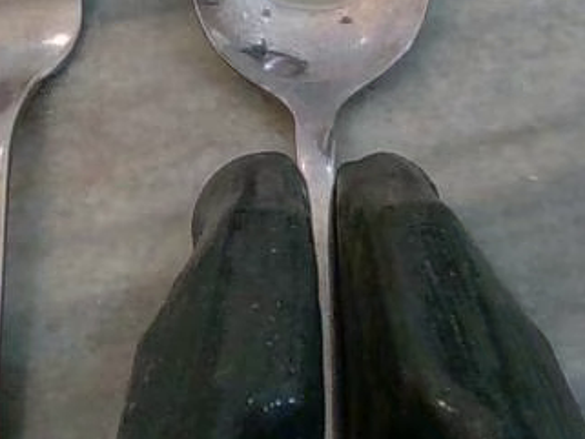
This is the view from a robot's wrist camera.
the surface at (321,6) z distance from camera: 118 mm
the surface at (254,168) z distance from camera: 101 mm
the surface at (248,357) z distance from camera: 65 mm
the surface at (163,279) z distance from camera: 94 mm
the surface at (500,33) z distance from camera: 114 mm
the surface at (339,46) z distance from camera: 116 mm
